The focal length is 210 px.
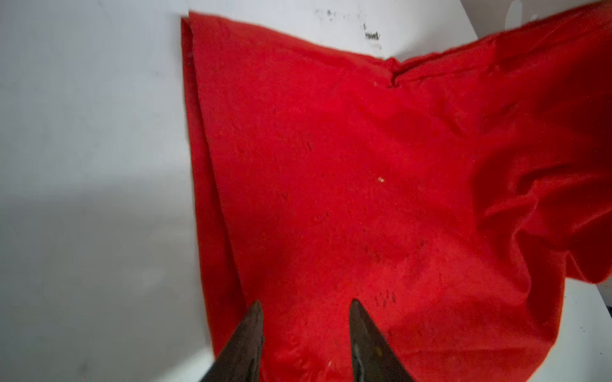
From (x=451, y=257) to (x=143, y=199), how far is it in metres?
0.241

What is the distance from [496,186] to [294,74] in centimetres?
24.2

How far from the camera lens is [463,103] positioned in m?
0.252

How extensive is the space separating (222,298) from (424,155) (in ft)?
0.718

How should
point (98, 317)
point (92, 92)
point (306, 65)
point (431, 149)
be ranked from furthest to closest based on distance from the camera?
point (431, 149)
point (306, 65)
point (92, 92)
point (98, 317)

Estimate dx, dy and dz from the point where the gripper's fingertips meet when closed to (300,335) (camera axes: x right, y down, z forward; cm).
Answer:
(-0.2, 3.2, 3.3)

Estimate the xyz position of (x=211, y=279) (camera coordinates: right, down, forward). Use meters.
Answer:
(-0.053, 0.049, 0.122)

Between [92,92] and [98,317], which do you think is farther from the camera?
[92,92]

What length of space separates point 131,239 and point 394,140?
216 millimetres

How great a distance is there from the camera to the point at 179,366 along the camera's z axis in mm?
108

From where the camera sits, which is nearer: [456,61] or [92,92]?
[92,92]

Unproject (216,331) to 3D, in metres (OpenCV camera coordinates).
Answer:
(-0.048, 0.073, 0.116)

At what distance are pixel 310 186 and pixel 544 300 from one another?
0.860 feet

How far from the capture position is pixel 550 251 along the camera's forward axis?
0.711ft

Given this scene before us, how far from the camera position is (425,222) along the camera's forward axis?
196mm

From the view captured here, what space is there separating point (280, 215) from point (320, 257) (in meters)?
0.039

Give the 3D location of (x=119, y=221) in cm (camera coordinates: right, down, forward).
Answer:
(-9.6, 1.7, 11.1)

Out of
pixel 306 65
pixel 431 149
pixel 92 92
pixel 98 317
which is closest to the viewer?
pixel 98 317

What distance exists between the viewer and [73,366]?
92 mm

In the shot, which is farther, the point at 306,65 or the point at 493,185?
the point at 493,185

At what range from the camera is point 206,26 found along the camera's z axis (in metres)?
0.150

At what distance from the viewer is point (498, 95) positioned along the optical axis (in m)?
0.246

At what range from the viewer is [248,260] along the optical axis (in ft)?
0.422

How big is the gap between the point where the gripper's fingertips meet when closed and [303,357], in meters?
0.054

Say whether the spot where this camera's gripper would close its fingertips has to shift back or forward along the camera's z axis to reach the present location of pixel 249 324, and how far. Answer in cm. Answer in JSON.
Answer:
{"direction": "back", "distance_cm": 1.7}

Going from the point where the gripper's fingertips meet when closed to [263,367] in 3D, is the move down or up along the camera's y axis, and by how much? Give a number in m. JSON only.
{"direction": "down", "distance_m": 0.042}

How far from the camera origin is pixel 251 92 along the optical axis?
15.8cm
